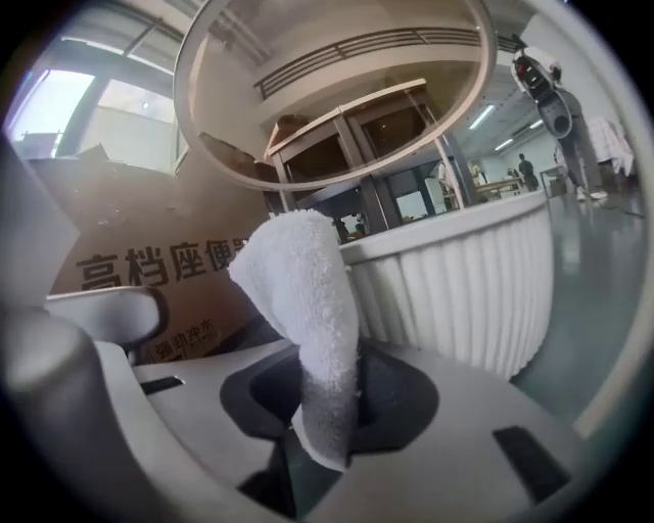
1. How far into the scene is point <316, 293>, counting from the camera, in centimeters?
8.3 cm.
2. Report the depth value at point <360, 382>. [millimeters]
77 mm.
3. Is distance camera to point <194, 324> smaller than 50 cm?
Yep.
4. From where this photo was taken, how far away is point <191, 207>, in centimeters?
26.7 cm.
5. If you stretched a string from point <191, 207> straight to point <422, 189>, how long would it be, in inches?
50.0 in.
